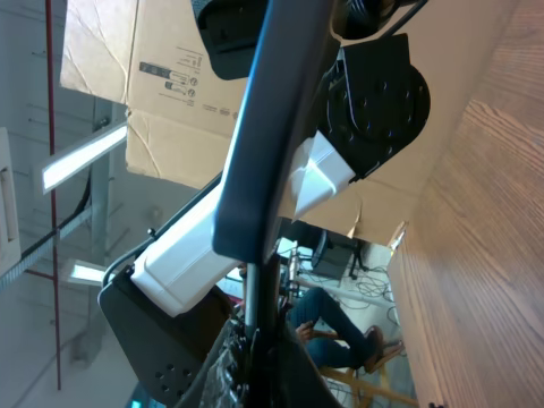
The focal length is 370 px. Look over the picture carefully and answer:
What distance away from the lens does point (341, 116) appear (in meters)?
0.22

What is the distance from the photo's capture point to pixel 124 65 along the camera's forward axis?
2.524 feet

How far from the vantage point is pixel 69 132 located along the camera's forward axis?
352.6 centimetres

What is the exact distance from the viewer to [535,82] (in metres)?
0.52

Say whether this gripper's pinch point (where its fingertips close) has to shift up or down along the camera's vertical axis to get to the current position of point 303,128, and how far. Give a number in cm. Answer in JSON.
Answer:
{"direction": "up", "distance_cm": 4.6}

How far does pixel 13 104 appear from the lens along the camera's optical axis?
2.97m

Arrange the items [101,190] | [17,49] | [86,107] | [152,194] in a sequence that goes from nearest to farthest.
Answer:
[17,49] → [86,107] → [101,190] → [152,194]

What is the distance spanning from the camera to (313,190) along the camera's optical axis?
243mm

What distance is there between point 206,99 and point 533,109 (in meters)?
0.57

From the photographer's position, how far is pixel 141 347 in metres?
0.28

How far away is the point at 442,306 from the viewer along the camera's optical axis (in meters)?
0.58

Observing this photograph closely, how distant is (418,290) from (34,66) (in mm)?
3559

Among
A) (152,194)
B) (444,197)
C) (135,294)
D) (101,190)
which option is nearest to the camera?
(135,294)

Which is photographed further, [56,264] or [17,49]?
[56,264]

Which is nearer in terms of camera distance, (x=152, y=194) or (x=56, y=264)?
(x=56, y=264)

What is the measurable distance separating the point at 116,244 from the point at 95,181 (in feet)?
3.71

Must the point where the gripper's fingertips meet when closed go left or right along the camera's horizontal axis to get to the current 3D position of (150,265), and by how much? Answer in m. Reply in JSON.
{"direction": "left", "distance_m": 0.091}

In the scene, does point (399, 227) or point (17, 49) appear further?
point (17, 49)

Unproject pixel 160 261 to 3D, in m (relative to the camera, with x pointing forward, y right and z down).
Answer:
(0.275, -0.084, 0.043)

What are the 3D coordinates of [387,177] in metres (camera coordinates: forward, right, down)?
(0.790, 0.247, -0.057)

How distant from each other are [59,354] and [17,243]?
2514 millimetres

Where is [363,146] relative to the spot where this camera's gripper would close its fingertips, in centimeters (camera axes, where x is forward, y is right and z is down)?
(13.2, 5.7, -7.0)

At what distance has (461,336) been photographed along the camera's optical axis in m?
0.51

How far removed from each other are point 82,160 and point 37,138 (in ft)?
2.06

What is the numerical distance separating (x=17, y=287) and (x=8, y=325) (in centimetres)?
40.5

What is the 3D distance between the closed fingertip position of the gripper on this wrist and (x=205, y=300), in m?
0.25

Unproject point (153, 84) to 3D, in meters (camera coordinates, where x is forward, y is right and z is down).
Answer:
(0.778, -0.252, -0.255)
